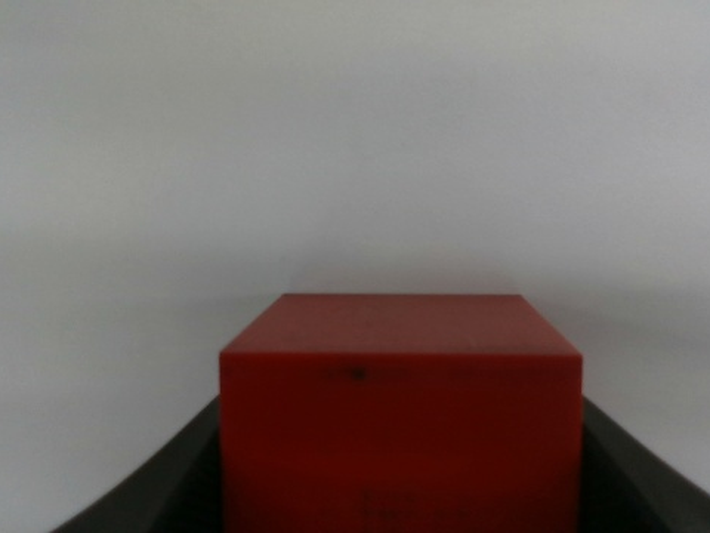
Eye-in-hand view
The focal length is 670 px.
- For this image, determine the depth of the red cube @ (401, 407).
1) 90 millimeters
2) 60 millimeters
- 1
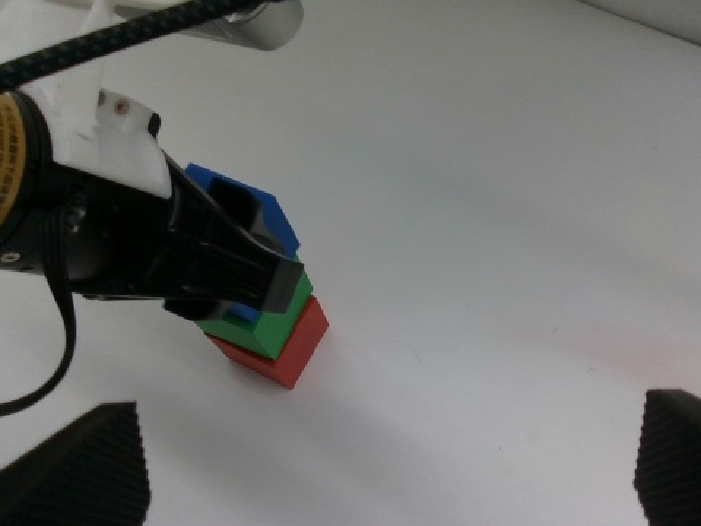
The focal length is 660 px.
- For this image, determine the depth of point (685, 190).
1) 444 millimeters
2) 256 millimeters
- 1
